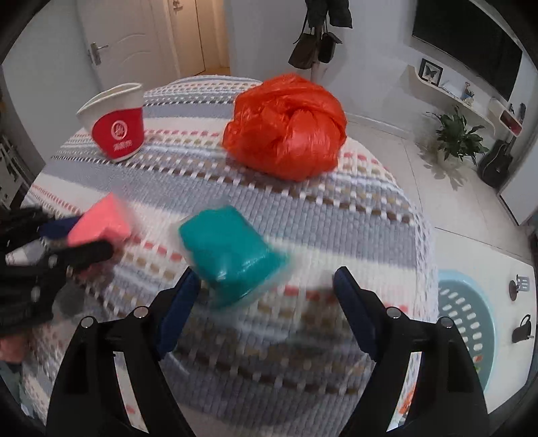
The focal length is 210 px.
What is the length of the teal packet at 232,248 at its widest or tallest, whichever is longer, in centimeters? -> 6 centimeters.
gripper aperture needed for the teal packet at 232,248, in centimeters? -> 4 centimeters.
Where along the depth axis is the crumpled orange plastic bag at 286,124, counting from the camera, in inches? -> 5 inches.
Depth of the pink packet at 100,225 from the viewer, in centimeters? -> 11 centimeters.
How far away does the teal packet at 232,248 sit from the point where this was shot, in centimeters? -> 10 centimeters.
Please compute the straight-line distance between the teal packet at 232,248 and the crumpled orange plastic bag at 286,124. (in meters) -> 0.09 meters.
